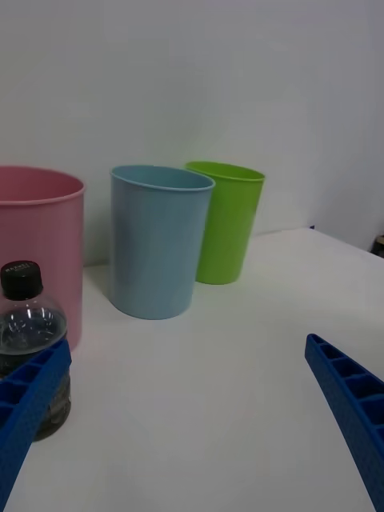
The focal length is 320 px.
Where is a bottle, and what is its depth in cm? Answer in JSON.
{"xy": [27, 321], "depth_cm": 26.6}
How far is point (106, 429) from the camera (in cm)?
33.0
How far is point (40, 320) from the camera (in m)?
0.272
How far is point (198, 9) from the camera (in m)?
0.554
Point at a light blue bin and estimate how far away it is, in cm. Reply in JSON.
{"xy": [158, 228], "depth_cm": 44.8}
